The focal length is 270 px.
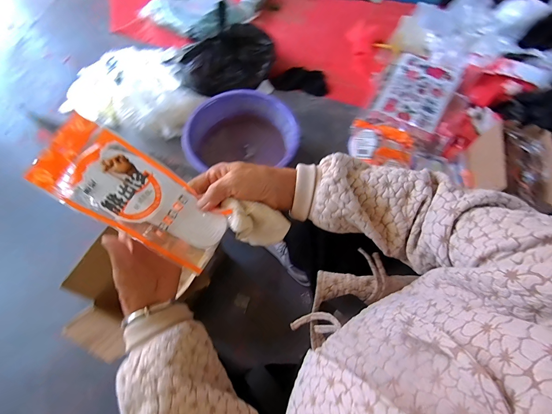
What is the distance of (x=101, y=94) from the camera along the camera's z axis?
0.884 metres

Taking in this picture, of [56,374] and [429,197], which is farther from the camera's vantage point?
[56,374]

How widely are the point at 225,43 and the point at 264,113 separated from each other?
0.873 feet

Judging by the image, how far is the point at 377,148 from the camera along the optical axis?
2.461 feet

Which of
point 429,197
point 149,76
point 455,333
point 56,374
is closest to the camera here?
point 455,333

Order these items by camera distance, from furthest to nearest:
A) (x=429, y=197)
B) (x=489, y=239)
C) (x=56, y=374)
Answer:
(x=56, y=374) > (x=429, y=197) > (x=489, y=239)

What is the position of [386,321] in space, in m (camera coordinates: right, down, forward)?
(0.107, 0.110, 0.263)

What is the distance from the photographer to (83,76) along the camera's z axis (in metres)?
0.933

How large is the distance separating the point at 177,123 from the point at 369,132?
0.546 meters

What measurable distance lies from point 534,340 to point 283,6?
1244 mm

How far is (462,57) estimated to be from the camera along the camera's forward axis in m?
0.882

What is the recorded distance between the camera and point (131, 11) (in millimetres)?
1077

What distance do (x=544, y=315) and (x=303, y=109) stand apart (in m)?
0.782

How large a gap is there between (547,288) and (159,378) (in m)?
0.311

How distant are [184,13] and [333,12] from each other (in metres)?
0.553

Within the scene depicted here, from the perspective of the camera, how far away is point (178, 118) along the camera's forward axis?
0.775 m

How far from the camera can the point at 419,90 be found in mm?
860

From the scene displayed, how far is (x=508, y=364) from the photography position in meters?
0.162

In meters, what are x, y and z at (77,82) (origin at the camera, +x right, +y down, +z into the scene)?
(-0.676, -0.424, 0.929)

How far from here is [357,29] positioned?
100.7 cm

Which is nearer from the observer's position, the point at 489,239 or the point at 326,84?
the point at 489,239

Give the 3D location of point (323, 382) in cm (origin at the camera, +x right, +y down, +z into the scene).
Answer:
(4.0, 14.6, 22.7)

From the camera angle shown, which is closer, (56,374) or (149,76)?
(56,374)
